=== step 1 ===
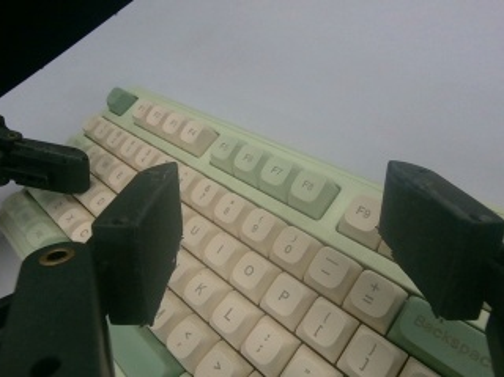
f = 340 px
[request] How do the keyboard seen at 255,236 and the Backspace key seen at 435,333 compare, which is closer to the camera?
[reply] Backspace key
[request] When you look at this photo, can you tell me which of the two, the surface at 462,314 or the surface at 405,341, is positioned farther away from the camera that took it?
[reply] surface at 405,341
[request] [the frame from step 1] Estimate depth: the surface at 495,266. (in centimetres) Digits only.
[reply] 7.0
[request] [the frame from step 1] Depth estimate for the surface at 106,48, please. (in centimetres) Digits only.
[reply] 41.4
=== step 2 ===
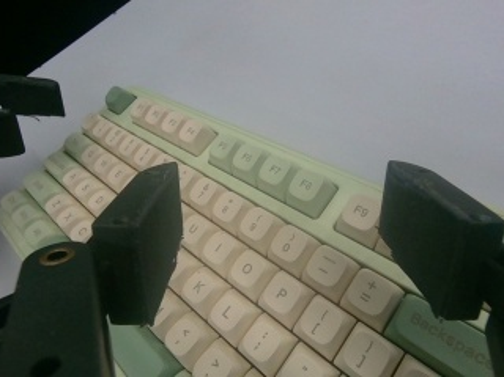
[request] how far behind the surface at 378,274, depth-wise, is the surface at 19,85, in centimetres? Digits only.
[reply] 8.6
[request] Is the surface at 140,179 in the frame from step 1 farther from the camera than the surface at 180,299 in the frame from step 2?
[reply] nope
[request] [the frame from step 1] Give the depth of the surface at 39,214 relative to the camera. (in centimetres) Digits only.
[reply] 22.0
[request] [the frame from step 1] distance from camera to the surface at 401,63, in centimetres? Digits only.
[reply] 24.0
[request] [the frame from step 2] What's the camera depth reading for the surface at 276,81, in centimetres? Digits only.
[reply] 27.4
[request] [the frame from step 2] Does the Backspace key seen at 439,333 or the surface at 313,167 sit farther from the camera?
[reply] surface at 313,167
